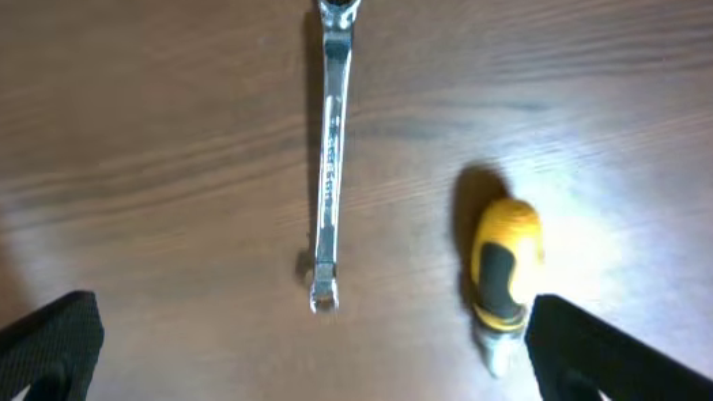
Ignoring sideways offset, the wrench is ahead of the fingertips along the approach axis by 11.8 cm.
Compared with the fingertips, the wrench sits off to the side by 0.7 cm right.
